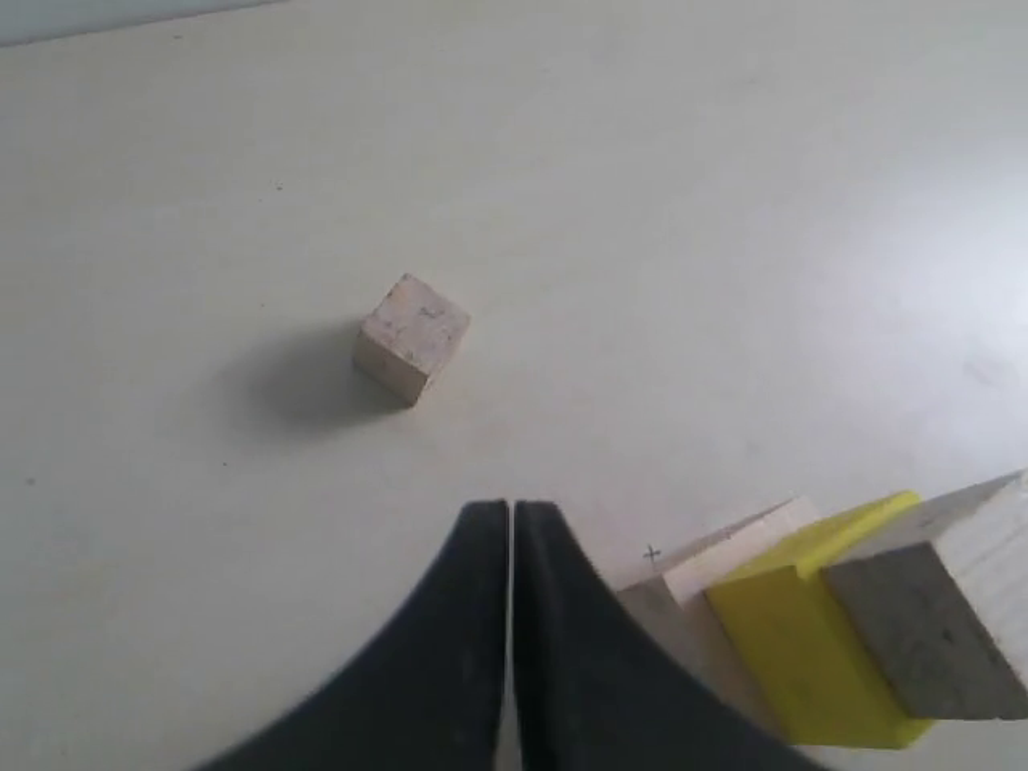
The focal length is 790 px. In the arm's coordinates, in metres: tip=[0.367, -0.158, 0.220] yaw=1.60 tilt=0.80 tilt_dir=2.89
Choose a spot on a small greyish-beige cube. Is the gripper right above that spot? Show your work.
Small greyish-beige cube: pixel (412, 333)
Where the gripper would land: (358, 641)
Error right in the picture ≈ 0.011 m
Error up in the picture ≈ 0.129 m
Picture right, in the arm's axes = (cos(yaw), sin(yaw)) = (cos(1.60), sin(1.60)) = (-0.029, 1.000)
Picture up, in the arm's axes = (-sin(yaw), cos(yaw)) = (-1.000, -0.029)
Move = error right × picture right + error up × picture up = 0.011 × (-0.029, 1.000) + 0.129 × (-1.000, -0.029) = (-0.129, 0.007) m
New position = tip + move = (0.367, -0.158) + (-0.129, 0.007) = (0.238, -0.151) m
Distance to move = √((-0.129)² + 0.007²) = 0.129 m
Lined up (within 0.02 m)? 0.129 ≥ 0.02, so no
